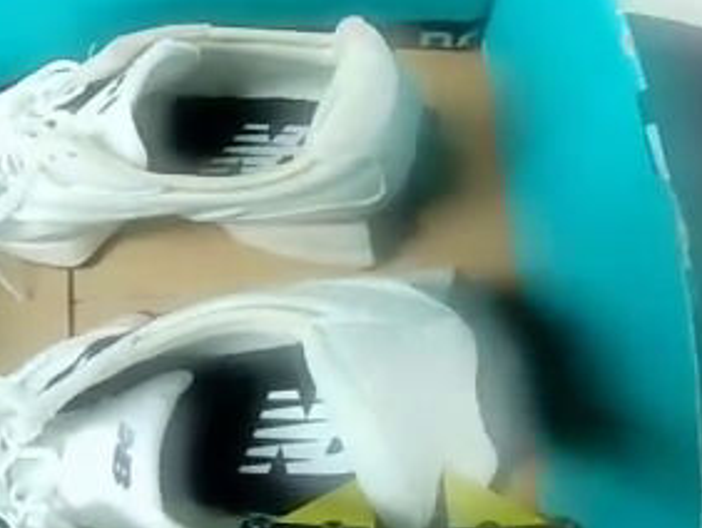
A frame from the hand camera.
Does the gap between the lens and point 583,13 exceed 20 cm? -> No
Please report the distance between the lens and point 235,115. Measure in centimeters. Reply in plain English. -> 24.2 cm.
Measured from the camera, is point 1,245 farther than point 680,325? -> Yes
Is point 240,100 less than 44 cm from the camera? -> Yes
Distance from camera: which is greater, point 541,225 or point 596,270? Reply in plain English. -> That's point 541,225.
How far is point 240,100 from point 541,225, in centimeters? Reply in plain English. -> My estimate is 15.3 cm.
